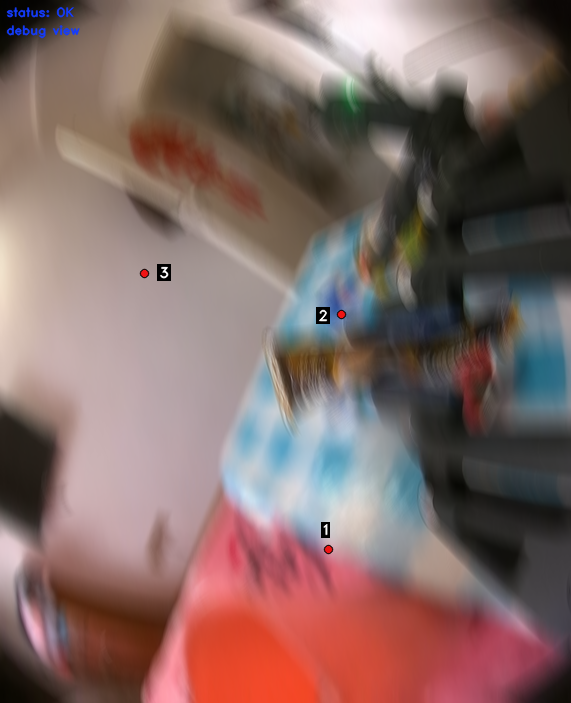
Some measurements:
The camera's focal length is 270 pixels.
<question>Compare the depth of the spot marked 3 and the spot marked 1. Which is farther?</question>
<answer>The more distant is the spot marked 3.</answer>
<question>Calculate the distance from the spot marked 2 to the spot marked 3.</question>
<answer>roughly 1.287 metres</answer>
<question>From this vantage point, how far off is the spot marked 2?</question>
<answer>Its depth is about 0.438 metres.</answer>
